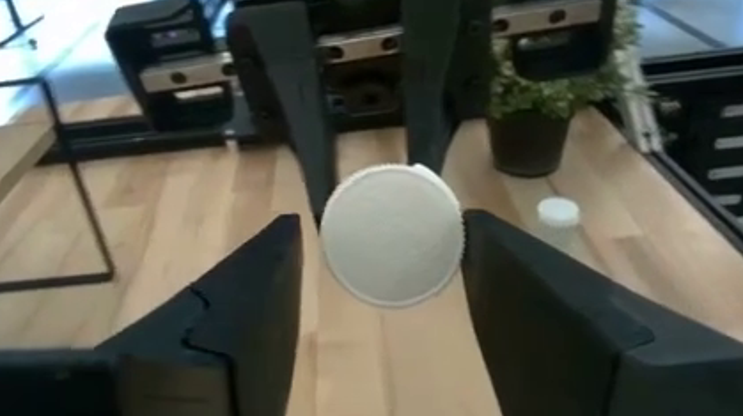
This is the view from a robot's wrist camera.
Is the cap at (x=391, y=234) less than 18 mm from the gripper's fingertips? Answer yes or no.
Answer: Yes
